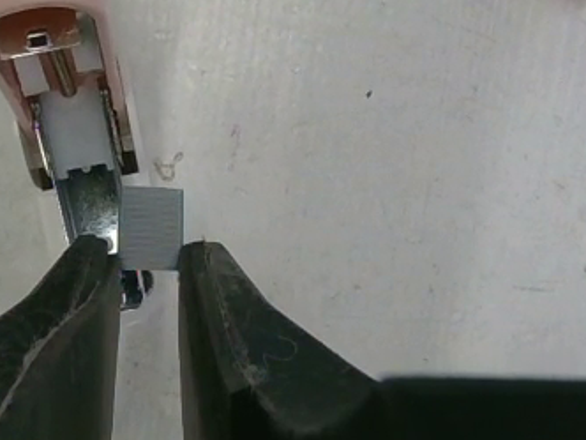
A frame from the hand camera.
farther object (point x=13, y=361 | point x=378, y=89) = point x=378, y=89
depth of point x=274, y=158 = 19 centimeters
Euclidean distance point x=378, y=89 to point x=535, y=76 = 4 centimeters
point x=535, y=76 camera distance = 20 centimeters
camera depth of point x=452, y=389 = 4 centimeters
sensor-to-point x=67, y=260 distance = 12 centimeters
sensor-to-point x=556, y=71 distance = 20 centimeters
